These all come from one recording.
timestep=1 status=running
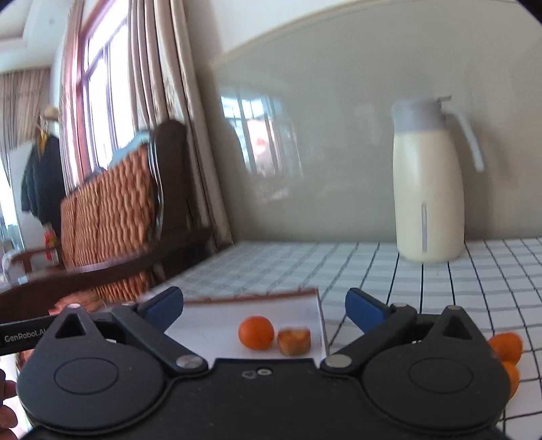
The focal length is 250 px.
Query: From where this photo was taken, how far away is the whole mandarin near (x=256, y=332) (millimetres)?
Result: 239 millimeters
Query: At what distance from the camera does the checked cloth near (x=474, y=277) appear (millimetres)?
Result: 275 millimeters
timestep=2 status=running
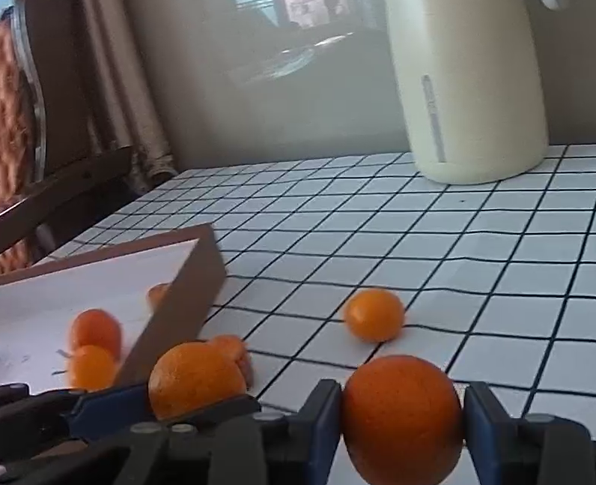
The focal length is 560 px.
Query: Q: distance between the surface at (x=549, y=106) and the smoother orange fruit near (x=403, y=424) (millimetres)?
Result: 512 millimeters
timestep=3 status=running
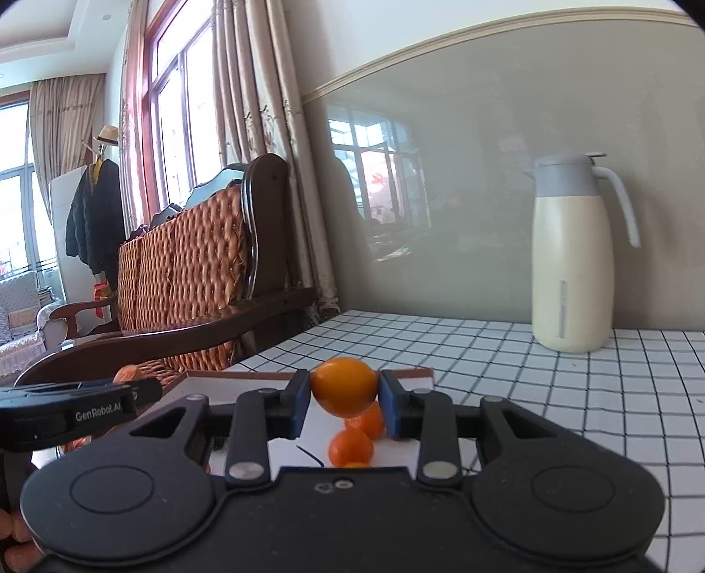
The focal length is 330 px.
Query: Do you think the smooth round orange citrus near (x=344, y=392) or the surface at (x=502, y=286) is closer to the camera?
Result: the smooth round orange citrus near (x=344, y=392)
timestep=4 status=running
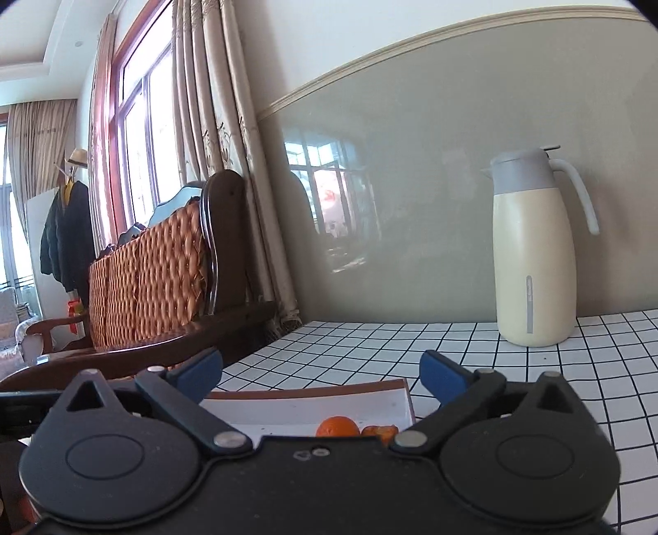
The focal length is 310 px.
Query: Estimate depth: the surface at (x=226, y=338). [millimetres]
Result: 615 millimeters
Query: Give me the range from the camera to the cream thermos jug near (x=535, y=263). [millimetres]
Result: 330 millimeters
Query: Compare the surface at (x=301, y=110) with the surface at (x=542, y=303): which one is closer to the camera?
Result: the surface at (x=542, y=303)
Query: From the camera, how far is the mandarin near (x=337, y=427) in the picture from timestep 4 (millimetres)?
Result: 241 millimeters
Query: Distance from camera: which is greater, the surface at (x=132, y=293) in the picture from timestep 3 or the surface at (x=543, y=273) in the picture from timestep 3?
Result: the surface at (x=132, y=293) in the picture from timestep 3
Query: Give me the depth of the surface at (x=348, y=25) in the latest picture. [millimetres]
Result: 535 millimeters
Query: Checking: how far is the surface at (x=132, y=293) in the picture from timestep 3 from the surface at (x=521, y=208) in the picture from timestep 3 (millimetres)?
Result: 1650 millimeters
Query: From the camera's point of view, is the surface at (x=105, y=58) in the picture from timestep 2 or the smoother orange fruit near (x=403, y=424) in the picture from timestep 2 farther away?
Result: the surface at (x=105, y=58) in the picture from timestep 2
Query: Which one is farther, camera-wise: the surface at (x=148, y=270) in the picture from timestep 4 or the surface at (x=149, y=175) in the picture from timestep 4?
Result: the surface at (x=149, y=175) in the picture from timestep 4
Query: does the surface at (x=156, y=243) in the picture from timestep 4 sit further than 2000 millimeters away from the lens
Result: no
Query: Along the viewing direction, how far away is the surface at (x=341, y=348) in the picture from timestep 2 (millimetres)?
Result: 315 millimeters
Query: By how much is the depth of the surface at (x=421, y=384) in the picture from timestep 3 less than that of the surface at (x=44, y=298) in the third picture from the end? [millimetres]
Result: 155 millimeters
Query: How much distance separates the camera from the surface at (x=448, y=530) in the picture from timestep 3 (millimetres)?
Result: 41 millimeters
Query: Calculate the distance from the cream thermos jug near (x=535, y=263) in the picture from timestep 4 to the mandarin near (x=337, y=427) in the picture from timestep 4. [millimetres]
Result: 313 millimeters
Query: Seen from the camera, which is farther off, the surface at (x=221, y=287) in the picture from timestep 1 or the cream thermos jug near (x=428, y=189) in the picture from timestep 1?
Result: the surface at (x=221, y=287) in the picture from timestep 1
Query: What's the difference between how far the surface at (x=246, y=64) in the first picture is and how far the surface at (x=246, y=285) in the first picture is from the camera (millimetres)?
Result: 145 millimeters
